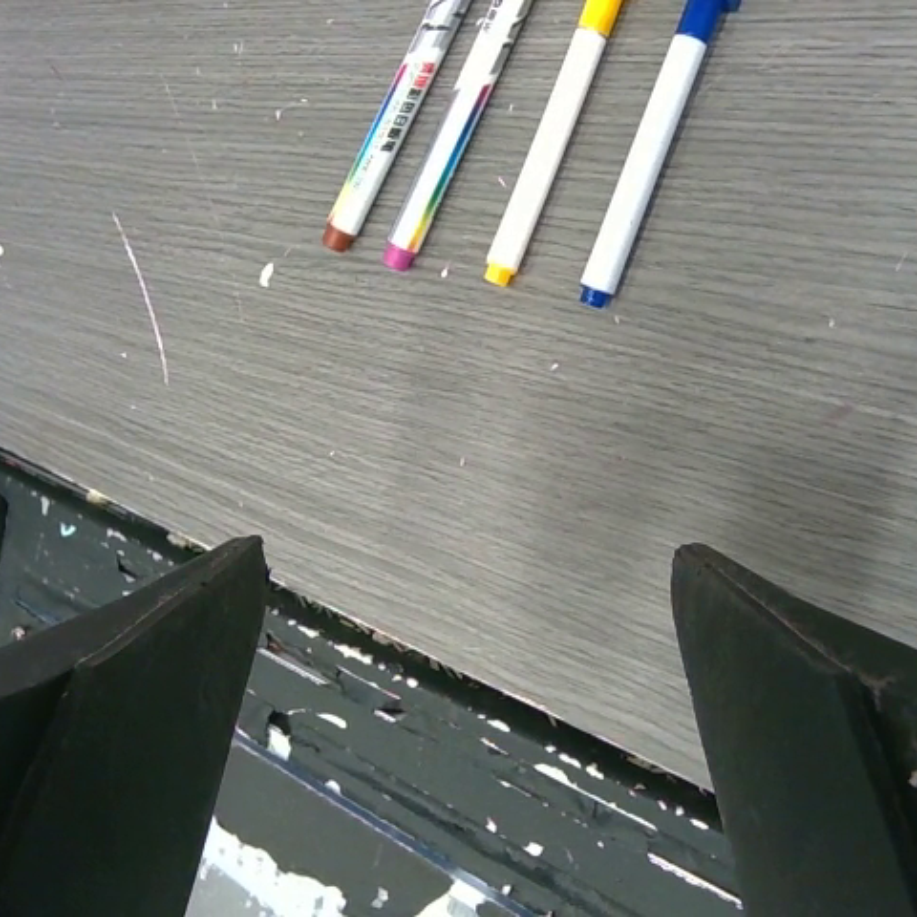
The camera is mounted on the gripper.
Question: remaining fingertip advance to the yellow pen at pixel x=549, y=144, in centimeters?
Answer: 12.4 centimeters.

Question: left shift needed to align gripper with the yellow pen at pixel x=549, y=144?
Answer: No.

